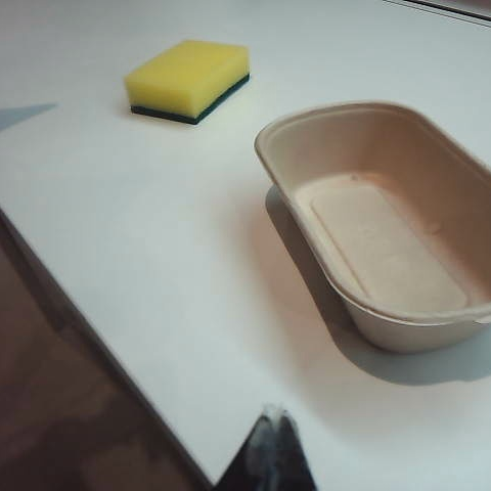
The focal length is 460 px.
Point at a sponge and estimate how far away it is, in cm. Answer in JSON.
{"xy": [180, 86], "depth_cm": 38.3}
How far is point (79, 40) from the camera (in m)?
0.56
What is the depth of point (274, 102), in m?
0.43
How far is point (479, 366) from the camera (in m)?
0.22
